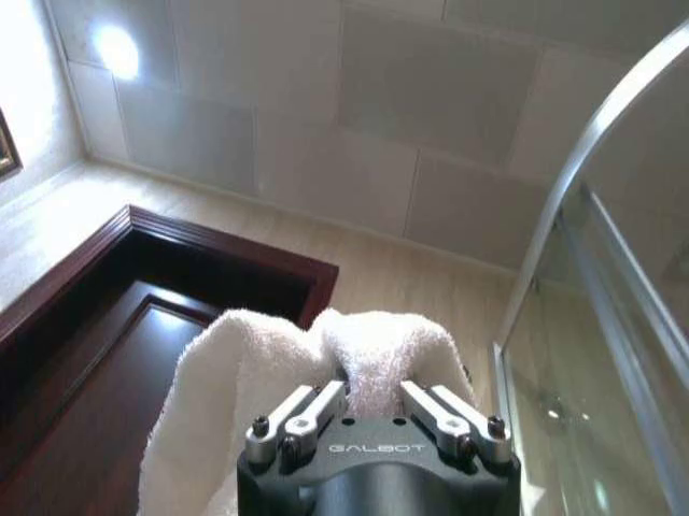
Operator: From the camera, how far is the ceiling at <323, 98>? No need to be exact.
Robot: roughly 1.2 m
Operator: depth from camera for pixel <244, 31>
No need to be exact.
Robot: roughly 1.2 m
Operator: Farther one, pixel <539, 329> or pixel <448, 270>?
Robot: pixel <448, 270>
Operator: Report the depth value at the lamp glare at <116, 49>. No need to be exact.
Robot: roughly 1.3 m
